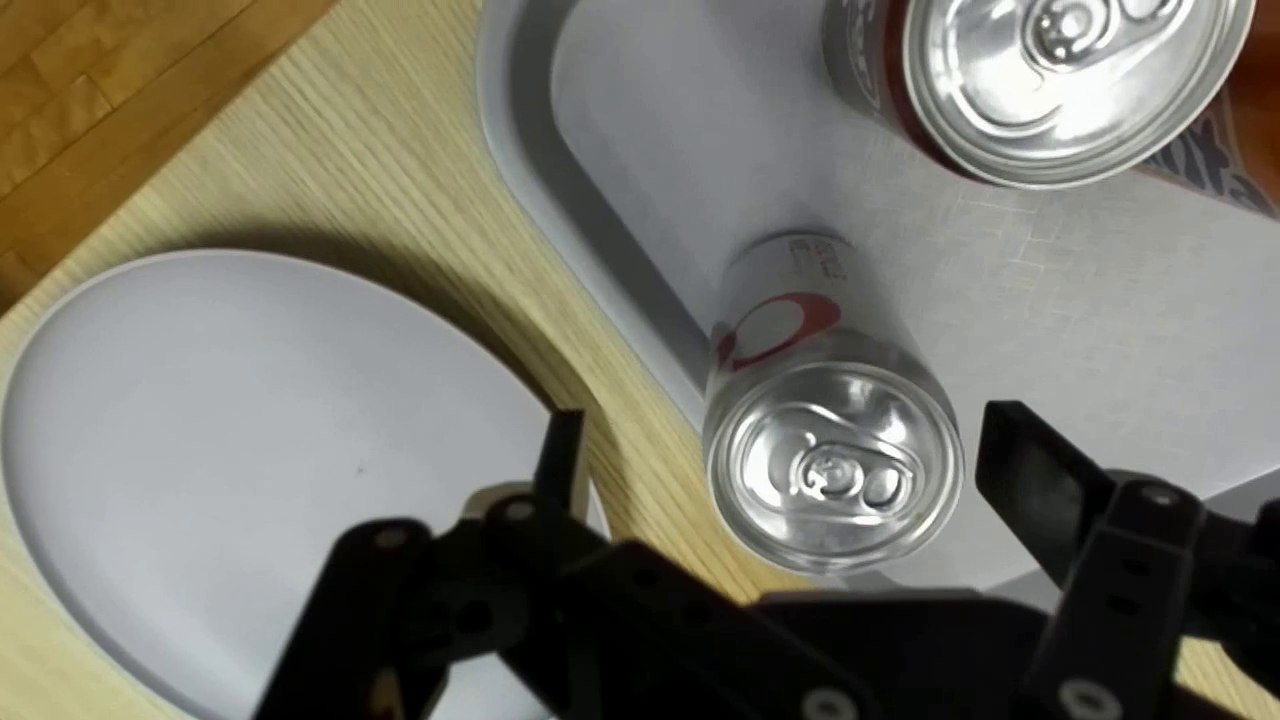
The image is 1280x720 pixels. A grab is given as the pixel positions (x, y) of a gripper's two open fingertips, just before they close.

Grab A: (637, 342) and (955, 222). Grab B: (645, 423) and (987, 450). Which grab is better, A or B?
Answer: B

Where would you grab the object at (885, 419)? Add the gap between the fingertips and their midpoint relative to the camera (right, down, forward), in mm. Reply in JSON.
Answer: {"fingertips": [[669, 436], [976, 375]], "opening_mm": 77, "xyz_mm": [43, 14, 184]}

